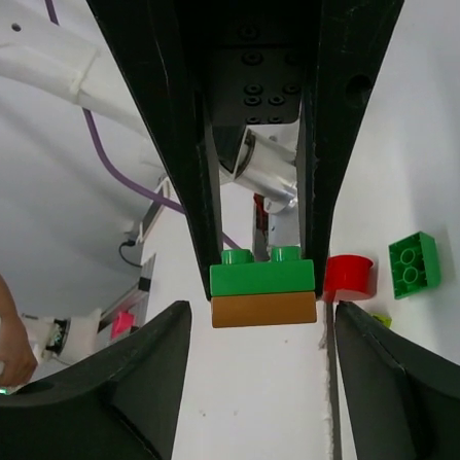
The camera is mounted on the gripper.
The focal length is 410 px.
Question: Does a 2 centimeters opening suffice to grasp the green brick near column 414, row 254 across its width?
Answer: No

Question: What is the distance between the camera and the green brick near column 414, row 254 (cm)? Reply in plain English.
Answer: Close to 31.6 centimeters.

